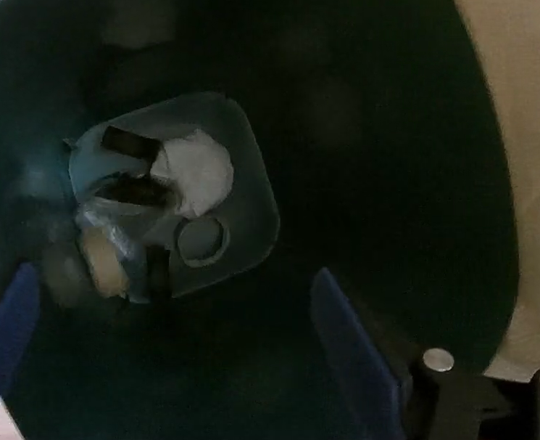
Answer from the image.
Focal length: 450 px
What's the depth to the spot at (420, 213)? Measure in cm. Digits only.

23.9

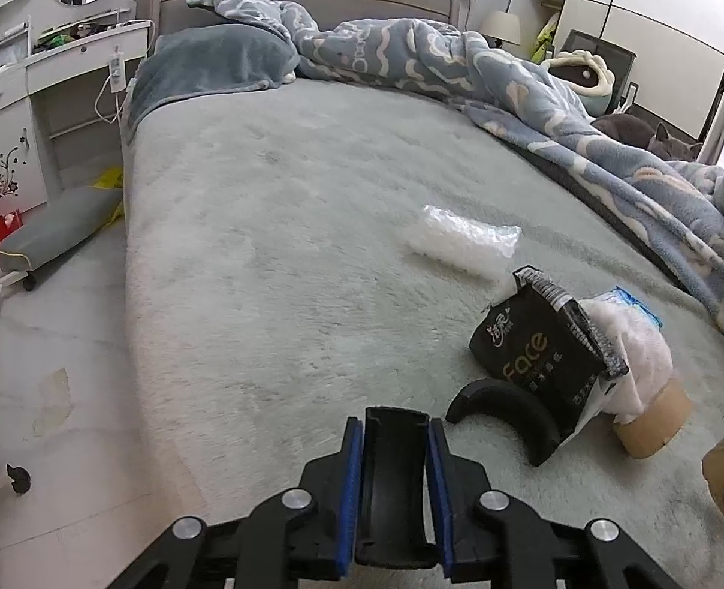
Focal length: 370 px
What's the depth to the spot at (215, 202)? Measure in cm. Digits only.

29.6

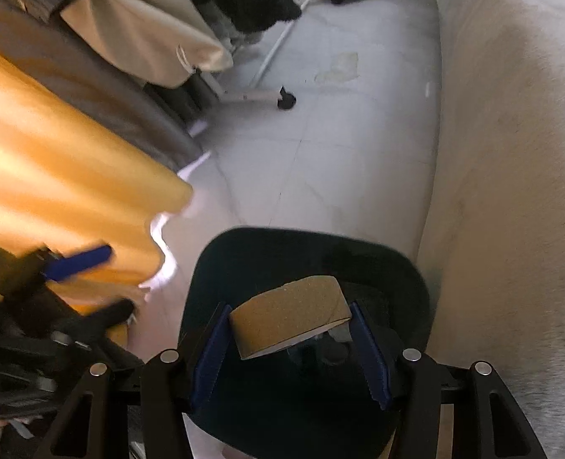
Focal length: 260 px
What's the depth to the spot at (399, 131)? Measure in cm. Digits only.

49.7

